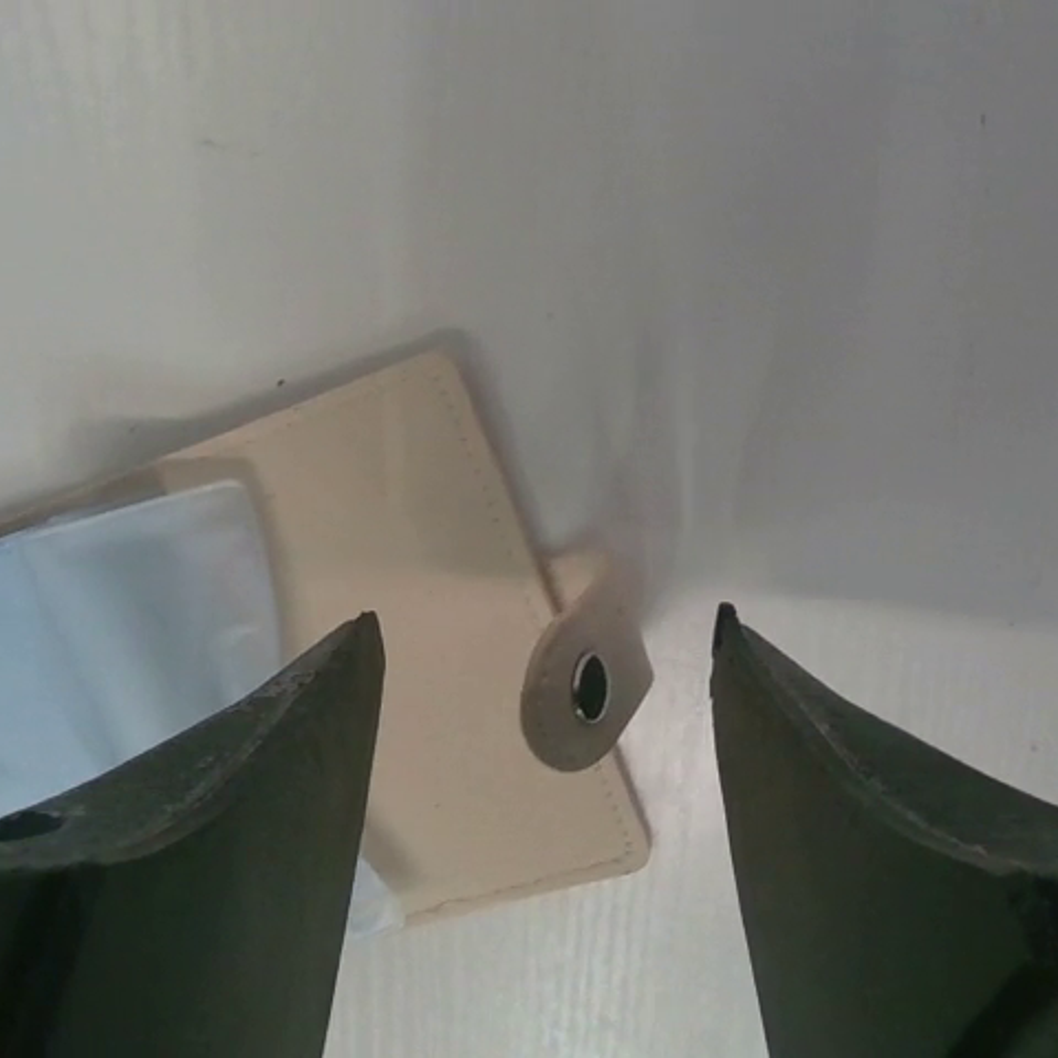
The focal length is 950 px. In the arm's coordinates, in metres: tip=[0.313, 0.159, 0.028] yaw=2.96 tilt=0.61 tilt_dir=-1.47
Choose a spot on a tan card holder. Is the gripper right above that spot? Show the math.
Tan card holder: pixel (503, 821)
Where the gripper would land: (569, 587)
Error right in the picture ≈ -0.013 m
Error up in the picture ≈ -0.050 m
Picture right, in the arm's axes = (cos(yaw), sin(yaw)) = (cos(2.96), sin(2.96)) = (-0.984, 0.181)
Picture up, in the arm's axes = (-sin(yaw), cos(yaw)) = (-0.181, -0.984)
Move = error right × picture right + error up × picture up = -0.013 × (-0.984, 0.181) + (-0.050) × (-0.181, -0.984) = (0.022, 0.047) m
New position = tip + move = (0.313, 0.159) + (0.022, 0.047) = (0.335, 0.206) m
Length of the move = √(0.022² + 0.047²) = 0.052 m
Lined up (within 0.02 m)? 0.052 ≥ 0.02, so no
